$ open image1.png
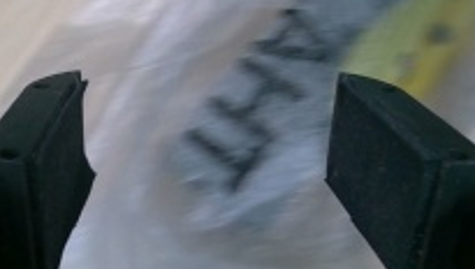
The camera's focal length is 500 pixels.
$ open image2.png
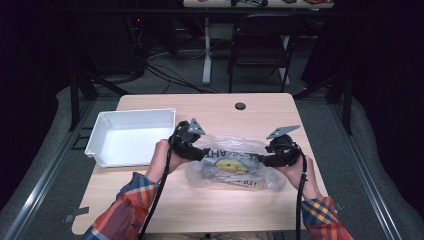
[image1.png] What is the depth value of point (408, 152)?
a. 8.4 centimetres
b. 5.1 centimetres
a.
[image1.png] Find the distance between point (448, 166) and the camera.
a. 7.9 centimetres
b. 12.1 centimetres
a.
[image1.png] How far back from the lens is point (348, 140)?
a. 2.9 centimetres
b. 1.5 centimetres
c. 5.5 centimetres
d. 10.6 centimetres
d.
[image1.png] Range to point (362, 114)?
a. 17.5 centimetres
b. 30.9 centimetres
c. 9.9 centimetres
c.
